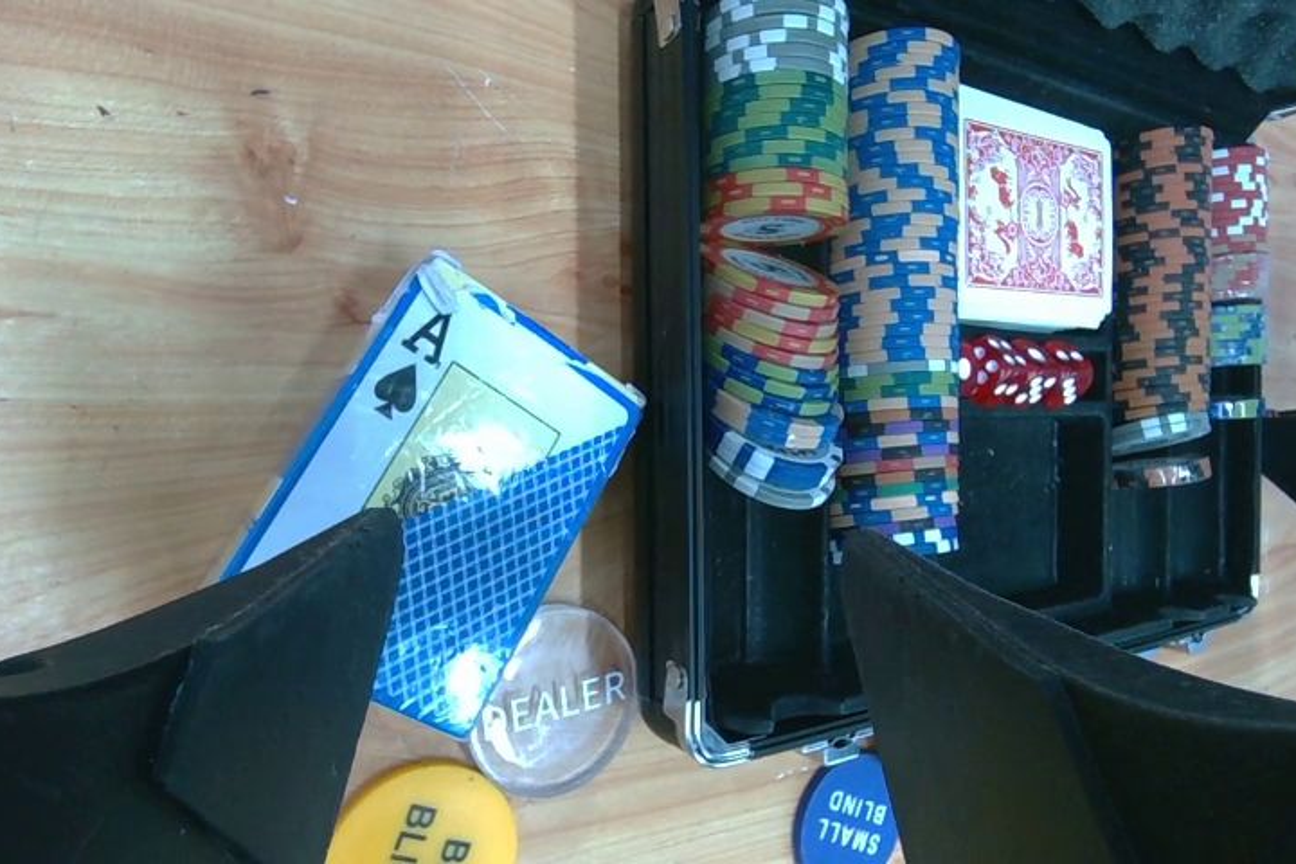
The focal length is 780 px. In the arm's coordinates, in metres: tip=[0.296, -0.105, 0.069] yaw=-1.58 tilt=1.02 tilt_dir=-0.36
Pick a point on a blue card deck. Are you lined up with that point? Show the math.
Blue card deck: pixel (440, 477)
Where the gripper would land if lowered vertically: (540, 524)
Gap right in the picture ≈ -0.024 m
Gap up in the picture ≈ 0.010 m
Picture right, in the arm's axes = (cos(yaw), sin(yaw)) = (cos(-1.58), sin(-1.58)) = (-0.009, -1.000)
Picture up, in the arm's axes = (-sin(yaw), cos(yaw)) = (1.000, -0.009)
Move = gap right × picture right + gap up × picture up = -0.024 × (-0.009, -1.000) + 0.010 × (1.000, -0.009) = (0.010, 0.024) m
New position = tip + move = (0.296, -0.105) + (0.010, 0.024) = (0.306, -0.081) m
Length of the move = √(0.010² + 0.024²) = 0.026 m
Lined up (within 0.02 m)? 0.026 ≥ 0.02, so no
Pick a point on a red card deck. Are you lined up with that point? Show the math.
Red card deck: pixel (1034, 207)
Where the gripper would land if lowered vertically: (540, 524)
Gap right in the picture ≈ 0.171 m
Gap up in the picture ≈ 0.104 m
Picture right, in the arm's axes = (cos(yaw), sin(yaw)) = (cos(-1.58), sin(-1.58)) = (-0.009, -1.000)
Picture up, in the arm's axes = (-sin(yaw), cos(yaw)) = (1.000, -0.009)
Move = gap right × picture right + gap up × picture up = 0.171 × (-0.009, -1.000) + 0.104 × (1.000, -0.009) = (0.102, -0.172) m
New position = tip + move = (0.296, -0.105) + (0.102, -0.172) = (0.398, -0.277) m
Length of the move = √(0.102² + (-0.172)²) = 0.200 m
Lined up (within 0.02 m)? 0.200 ≥ 0.02, so no
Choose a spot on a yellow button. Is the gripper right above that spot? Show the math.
Yellow button: pixel (422, 818)
Where the gripper would land if lowered vertically: (540, 524)
Gap right in the picture ≈ -0.020 m
Gap up in the picture ≈ -0.073 m
Picture right, in the arm's axes = (cos(yaw), sin(yaw)) = (cos(-1.58), sin(-1.58)) = (-0.009, -1.000)
Picture up, in the arm's axes = (-sin(yaw), cos(yaw)) = (1.000, -0.009)
Move = gap right × picture right + gap up × picture up = -0.020 × (-0.009, -1.000) + (-0.073) × (1.000, -0.009) = (-0.073, 0.021) m
New position = tip + move = (0.296, -0.105) + (-0.073, 0.021) = (0.223, -0.084) m
Length of the move = √((-0.073)² + 0.021²) = 0.076 m
Lined up (within 0.02 m)? 0.076 ≥ 0.02, so no
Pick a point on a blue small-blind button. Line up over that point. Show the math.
Blue small-blind button: pixel (839, 823)
Where the gripper would land if lowered vertically: (540, 524)
Gap right in the picture ≈ 0.120 m
Gap up in the picture ≈ -0.103 m
Picture right, in the arm's axes = (cos(yaw), sin(yaw)) = (cos(-1.58), sin(-1.58)) = (-0.009, -1.000)
Picture up, in the arm's axes = (-sin(yaw), cos(yaw)) = (1.000, -0.009)
Move = gap right × picture right + gap up × picture up = 0.120 × (-0.009, -1.000) + (-0.103) × (1.000, -0.009) = (-0.104, -0.119) m
New position = tip + move = (0.296, -0.105) + (-0.104, -0.119) = (0.192, -0.224) m
Length of the move = √((-0.104)² + (-0.119)²) = 0.158 m
Already lined up (within 0.02 m)? 0.158 ≥ 0.02, so no
